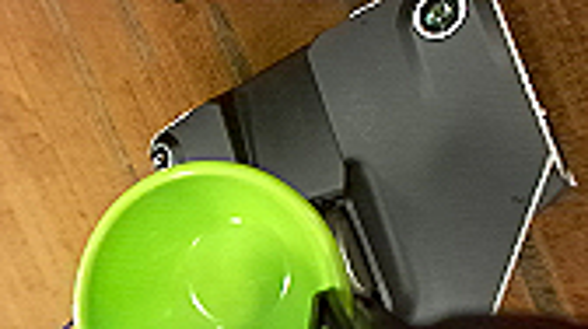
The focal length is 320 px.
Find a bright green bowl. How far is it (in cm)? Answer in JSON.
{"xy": [204, 253], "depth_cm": 16.2}
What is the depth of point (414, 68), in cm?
39.2
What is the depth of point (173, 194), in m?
0.145
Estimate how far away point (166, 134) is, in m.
0.636
